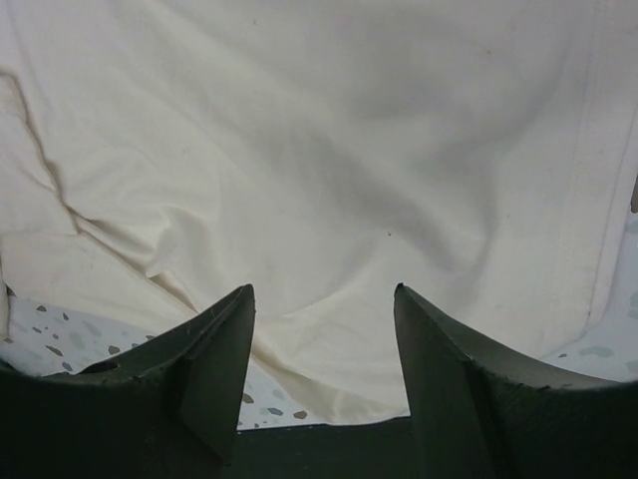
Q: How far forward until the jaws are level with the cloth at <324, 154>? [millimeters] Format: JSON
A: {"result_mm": 94}
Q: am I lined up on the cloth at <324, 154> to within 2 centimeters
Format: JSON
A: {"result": true}
